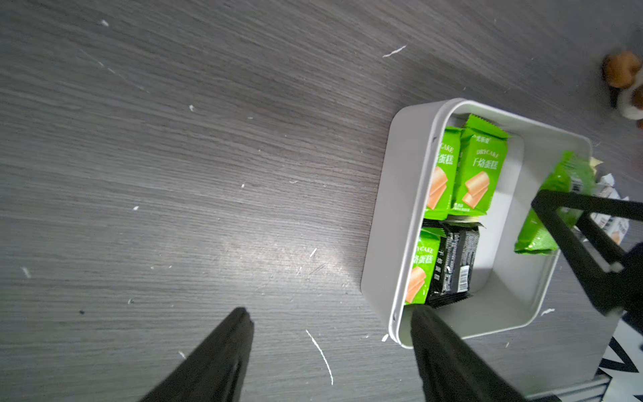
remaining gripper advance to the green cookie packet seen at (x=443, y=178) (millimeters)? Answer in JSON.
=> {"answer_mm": 109}
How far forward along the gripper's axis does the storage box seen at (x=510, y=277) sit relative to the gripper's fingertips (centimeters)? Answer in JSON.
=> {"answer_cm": 12.8}
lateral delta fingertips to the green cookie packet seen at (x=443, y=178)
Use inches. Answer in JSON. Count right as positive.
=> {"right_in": 3.9}
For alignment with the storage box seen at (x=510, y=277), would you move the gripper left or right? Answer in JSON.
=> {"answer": "right"}
